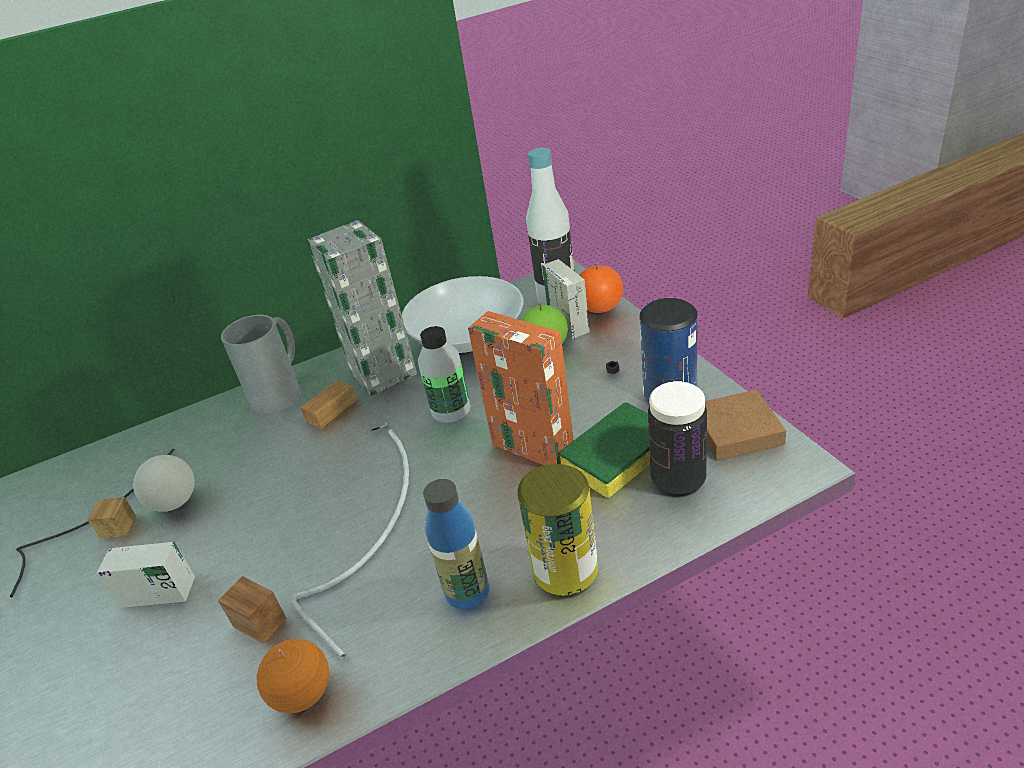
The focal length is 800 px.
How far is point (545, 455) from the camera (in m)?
0.918
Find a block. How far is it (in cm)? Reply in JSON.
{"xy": [112, 517], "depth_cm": 91.7}
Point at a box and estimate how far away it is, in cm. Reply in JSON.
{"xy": [363, 305], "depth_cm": 101.1}
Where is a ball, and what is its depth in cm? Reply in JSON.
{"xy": [163, 483], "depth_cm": 91.9}
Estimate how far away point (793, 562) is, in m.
1.588
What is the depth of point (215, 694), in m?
0.752
